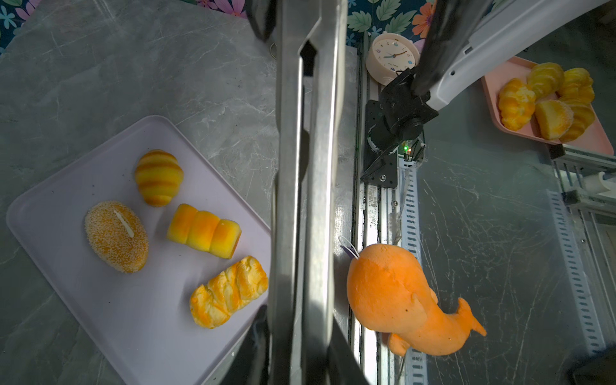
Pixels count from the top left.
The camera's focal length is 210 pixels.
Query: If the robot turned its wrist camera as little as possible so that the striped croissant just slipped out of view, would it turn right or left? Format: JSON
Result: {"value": "right"}
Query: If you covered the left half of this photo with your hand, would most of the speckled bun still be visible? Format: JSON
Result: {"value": "no"}
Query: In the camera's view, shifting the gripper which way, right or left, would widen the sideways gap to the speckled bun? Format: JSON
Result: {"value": "right"}
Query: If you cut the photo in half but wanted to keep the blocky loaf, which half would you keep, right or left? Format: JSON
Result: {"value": "left"}
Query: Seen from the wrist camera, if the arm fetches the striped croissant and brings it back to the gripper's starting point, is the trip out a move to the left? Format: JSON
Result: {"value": "yes"}
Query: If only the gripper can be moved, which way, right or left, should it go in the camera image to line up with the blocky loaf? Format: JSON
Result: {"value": "left"}
